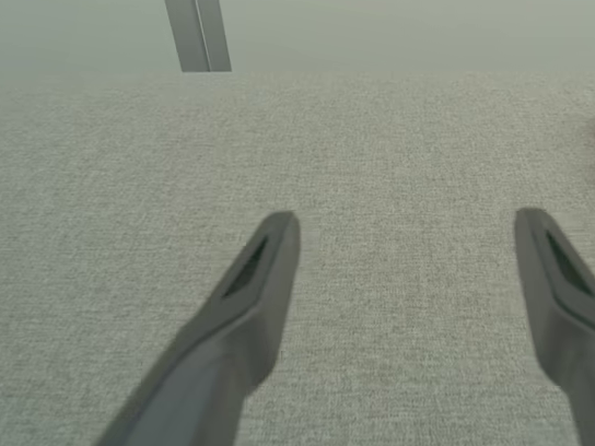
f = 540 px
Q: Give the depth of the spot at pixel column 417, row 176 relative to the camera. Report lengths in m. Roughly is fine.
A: approximately 0.30 metres
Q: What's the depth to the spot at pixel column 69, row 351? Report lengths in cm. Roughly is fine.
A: approximately 23 centimetres
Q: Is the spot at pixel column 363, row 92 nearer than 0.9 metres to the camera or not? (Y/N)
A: Y
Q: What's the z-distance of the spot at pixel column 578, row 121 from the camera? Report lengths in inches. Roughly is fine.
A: approximately 13 inches
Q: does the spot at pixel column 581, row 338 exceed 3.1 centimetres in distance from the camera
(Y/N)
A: Y
